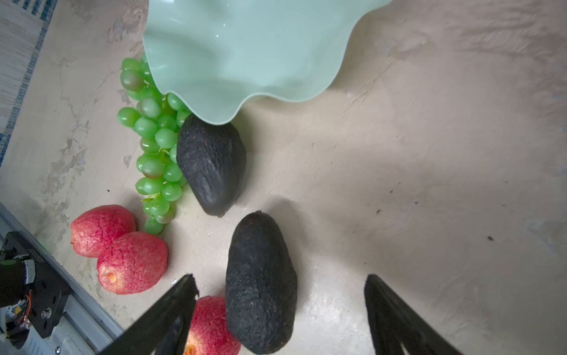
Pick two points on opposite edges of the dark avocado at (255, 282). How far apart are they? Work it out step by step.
Real size ~ 5.4 cm
Edges: (226, 282), (296, 282)
Apparent size = 296 - 226 = 70 px
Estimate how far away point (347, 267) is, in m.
0.16
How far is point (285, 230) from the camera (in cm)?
18.6
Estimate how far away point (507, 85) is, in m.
0.14
